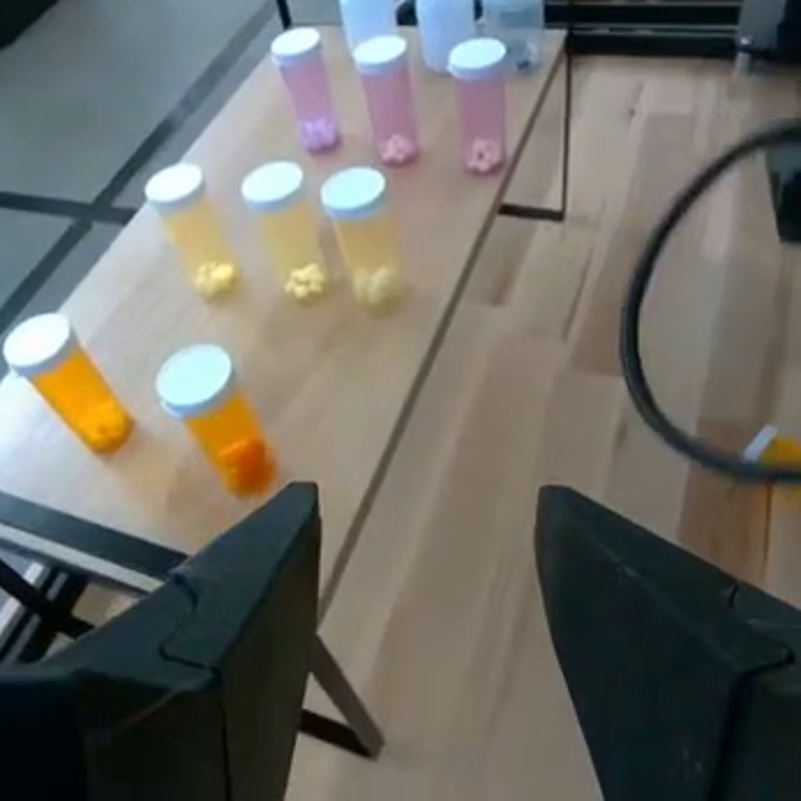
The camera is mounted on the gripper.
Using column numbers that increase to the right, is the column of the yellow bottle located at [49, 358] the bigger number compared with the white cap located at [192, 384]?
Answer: no
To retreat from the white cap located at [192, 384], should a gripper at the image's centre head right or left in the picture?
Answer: right
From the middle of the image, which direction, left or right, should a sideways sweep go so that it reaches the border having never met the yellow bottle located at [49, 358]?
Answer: right
